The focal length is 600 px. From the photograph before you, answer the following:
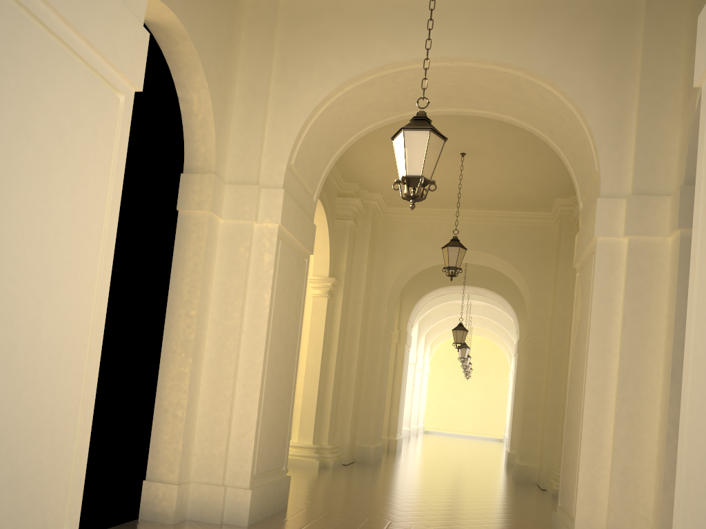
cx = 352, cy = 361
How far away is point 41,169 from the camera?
3404 millimetres

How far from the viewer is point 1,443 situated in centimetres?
329

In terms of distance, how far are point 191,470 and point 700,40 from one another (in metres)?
6.16

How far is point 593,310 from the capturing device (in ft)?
21.1

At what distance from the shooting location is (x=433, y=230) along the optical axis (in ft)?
50.8

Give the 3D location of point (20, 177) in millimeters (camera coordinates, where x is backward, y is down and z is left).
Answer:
(-3257, -990, 1794)

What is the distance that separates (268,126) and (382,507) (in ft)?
18.3

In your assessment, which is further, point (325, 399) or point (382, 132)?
point (325, 399)

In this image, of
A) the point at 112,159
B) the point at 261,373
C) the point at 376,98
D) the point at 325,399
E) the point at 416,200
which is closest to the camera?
the point at 112,159

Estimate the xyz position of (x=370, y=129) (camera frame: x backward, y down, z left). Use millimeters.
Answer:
(-8504, -3255, -248)

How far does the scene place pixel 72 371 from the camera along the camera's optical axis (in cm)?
381

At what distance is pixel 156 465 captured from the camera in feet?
22.5

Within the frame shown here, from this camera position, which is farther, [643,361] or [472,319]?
[472,319]

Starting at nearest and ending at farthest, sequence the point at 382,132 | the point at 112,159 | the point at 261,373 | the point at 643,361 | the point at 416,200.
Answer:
the point at 112,159, the point at 416,200, the point at 643,361, the point at 261,373, the point at 382,132

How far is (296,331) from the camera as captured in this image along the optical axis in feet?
27.2

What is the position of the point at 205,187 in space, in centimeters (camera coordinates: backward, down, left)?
(-696, -200, 170)

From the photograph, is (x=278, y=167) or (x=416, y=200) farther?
(x=278, y=167)

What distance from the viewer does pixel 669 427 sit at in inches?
229

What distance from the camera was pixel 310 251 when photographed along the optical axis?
8.47 m

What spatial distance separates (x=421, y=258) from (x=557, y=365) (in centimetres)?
448

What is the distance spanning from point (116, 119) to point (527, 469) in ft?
41.5

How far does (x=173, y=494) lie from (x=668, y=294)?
568 cm

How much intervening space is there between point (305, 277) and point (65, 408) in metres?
5.04
